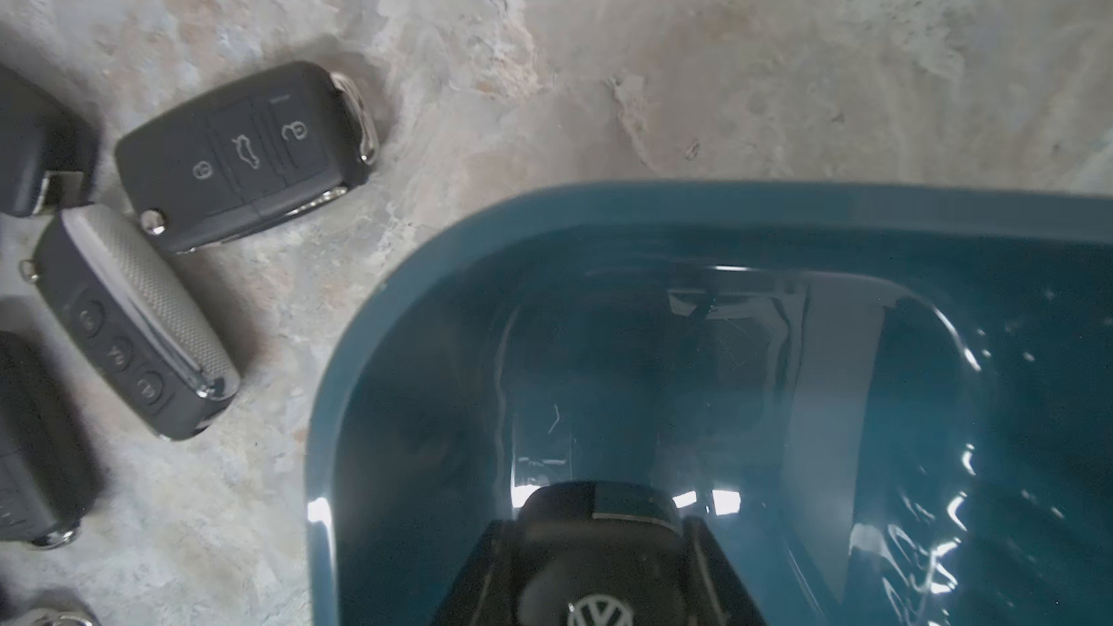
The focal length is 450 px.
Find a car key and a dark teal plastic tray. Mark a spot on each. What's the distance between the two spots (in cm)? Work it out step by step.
Car key: pixel (266, 146), depth ≈ 11.8 cm
Dark teal plastic tray: pixel (952, 378), depth ≈ 12.3 cm
Gap in the image plane ≈ 19.3 cm
Depth gap = 12.3 - 11.8 = 0.5 cm
Straight-line distance = √(gap in the image plane² + depth gap²) = √(19.3² + 0.5²) = 19.3 cm
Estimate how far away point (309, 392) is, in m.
0.149
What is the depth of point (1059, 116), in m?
0.118
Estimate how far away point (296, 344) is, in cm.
14.7
